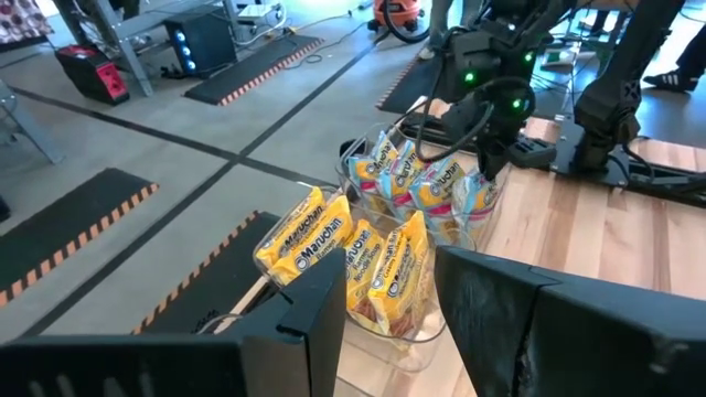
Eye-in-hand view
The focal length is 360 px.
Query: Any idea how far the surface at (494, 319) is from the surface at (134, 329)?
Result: 6 ft.
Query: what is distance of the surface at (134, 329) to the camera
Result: 5 ft.
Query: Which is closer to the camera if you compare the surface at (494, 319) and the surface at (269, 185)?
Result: The surface at (494, 319).
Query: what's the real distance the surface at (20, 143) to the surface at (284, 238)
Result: 11 ft.
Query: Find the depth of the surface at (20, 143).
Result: 9 ft.
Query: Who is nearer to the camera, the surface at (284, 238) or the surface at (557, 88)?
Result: The surface at (284, 238).
